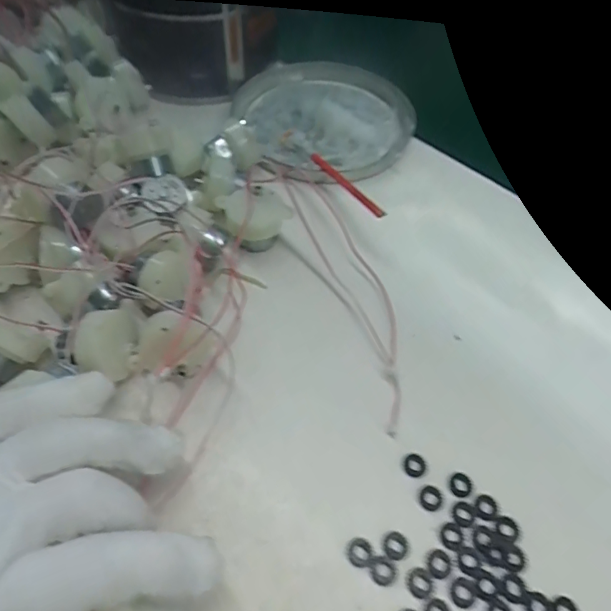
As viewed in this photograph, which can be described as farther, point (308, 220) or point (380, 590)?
point (308, 220)

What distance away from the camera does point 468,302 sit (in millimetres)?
274

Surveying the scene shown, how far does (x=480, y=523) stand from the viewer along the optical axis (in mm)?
203

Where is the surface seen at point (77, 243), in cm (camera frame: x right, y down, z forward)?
(-11.5, -3.1, 24.5)

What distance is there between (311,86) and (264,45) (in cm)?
4.8

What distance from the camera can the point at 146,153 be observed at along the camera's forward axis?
0.268 meters

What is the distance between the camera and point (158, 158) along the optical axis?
277 mm

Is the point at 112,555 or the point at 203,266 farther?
the point at 203,266

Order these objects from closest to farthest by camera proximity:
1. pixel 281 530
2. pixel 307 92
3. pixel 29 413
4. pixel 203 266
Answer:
pixel 29 413 → pixel 281 530 → pixel 203 266 → pixel 307 92

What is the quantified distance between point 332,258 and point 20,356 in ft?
0.538

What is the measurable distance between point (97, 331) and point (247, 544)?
0.111 metres

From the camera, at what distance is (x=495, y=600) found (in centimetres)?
18.7

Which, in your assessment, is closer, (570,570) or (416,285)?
(570,570)

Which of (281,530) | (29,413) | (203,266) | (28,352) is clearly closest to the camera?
(29,413)

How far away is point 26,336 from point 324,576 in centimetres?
16.1

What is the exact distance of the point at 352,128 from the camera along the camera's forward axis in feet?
1.173

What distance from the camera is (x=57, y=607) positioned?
0.459ft

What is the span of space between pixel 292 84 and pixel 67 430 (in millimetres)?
321

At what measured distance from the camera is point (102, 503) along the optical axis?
6.39 inches

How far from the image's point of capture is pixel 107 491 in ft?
0.545

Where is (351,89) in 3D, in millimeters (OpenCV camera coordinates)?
(37, -174, 392)

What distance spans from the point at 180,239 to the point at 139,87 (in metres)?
0.188

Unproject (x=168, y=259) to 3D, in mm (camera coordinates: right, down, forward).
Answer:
(-67, -22, 238)
